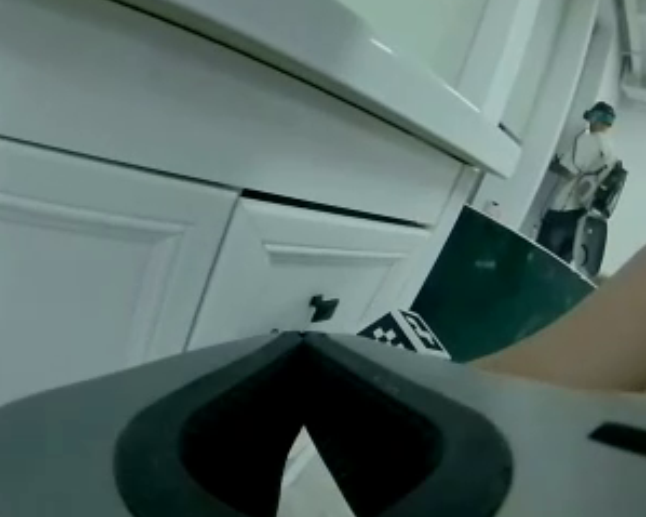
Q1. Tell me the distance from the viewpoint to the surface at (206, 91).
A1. Roughly 7.1 in from the viewpoint.

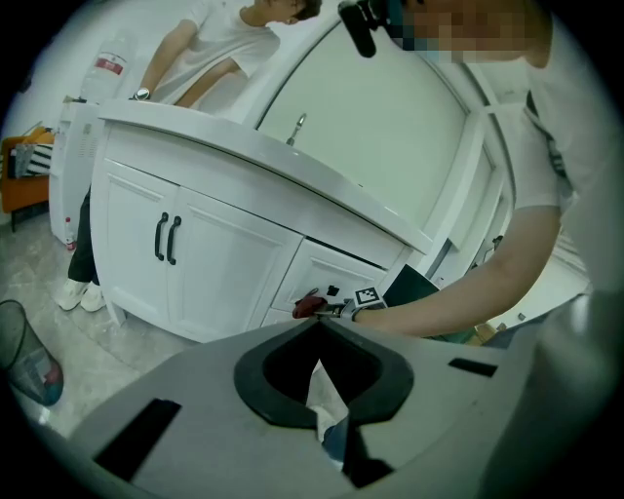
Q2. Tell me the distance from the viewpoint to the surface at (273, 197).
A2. Roughly 11.2 in from the viewpoint.

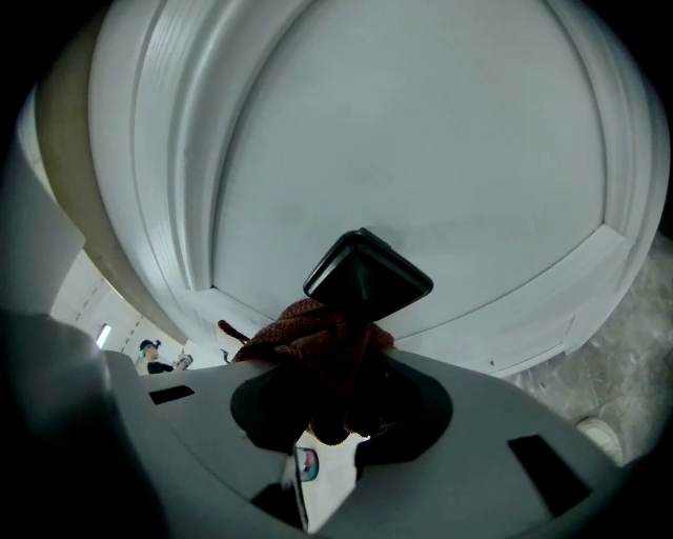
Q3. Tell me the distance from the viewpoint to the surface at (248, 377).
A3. Roughly 2.4 in from the viewpoint.

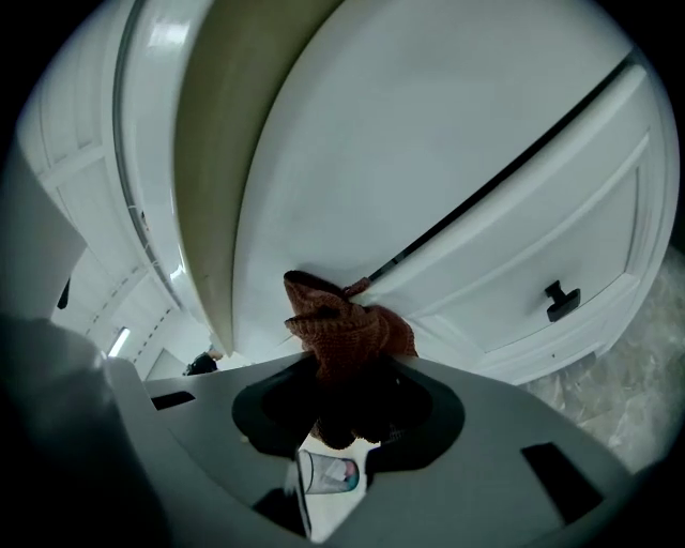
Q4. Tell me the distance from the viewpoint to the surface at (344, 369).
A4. Roughly 3.3 in from the viewpoint.

